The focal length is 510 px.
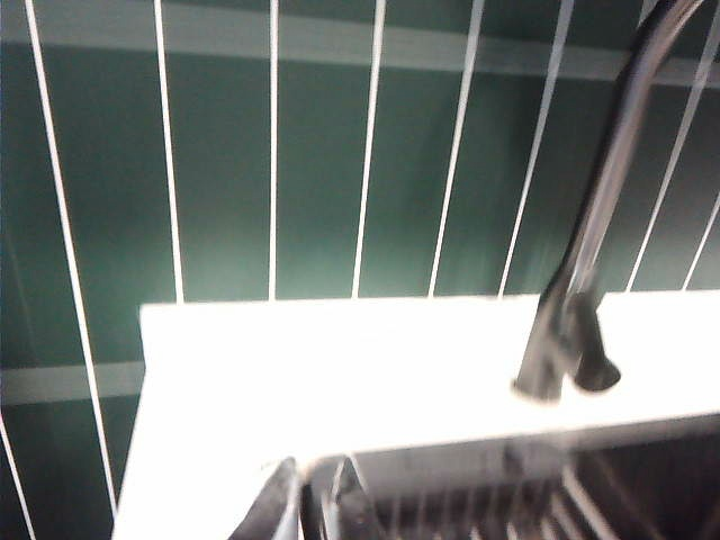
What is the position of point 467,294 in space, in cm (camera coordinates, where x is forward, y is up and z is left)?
(52.0, -2.3, -10.0)

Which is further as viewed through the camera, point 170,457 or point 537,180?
point 537,180

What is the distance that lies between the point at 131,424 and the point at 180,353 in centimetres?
9.2

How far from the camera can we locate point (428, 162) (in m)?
0.446

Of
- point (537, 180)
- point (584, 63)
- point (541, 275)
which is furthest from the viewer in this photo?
point (541, 275)

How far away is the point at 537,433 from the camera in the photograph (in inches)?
16.91

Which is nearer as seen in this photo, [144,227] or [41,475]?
[144,227]

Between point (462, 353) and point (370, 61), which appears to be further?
point (462, 353)

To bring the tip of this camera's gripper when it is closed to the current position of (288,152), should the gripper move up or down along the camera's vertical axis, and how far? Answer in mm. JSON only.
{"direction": "up", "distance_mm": 134}

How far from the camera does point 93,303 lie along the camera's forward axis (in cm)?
42.9

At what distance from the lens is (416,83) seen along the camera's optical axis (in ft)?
1.353

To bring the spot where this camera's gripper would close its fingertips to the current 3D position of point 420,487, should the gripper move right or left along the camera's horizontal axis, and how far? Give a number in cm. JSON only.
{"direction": "right", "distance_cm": 4.7}

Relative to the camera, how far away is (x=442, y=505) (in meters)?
0.395

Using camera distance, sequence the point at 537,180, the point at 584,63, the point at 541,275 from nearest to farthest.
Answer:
the point at 584,63 → the point at 537,180 → the point at 541,275

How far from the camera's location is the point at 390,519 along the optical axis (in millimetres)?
389

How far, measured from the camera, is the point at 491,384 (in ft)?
1.628

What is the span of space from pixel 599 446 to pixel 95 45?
1.633 feet

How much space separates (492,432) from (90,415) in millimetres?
364

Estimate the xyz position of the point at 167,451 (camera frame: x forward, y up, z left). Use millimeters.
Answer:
(388, -136, 153)

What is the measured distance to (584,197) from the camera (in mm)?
410

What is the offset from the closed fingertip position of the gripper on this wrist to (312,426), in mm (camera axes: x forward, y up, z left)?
(328, -91, 38)

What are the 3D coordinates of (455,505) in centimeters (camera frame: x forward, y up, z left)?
(39.8, -18.2, -6.6)

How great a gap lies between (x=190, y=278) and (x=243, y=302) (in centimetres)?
5.1

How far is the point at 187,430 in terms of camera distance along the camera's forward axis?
1.341 feet

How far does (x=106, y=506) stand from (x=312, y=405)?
26.7 cm

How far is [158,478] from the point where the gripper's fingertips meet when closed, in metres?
0.323

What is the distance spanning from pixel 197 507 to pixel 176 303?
17.5cm
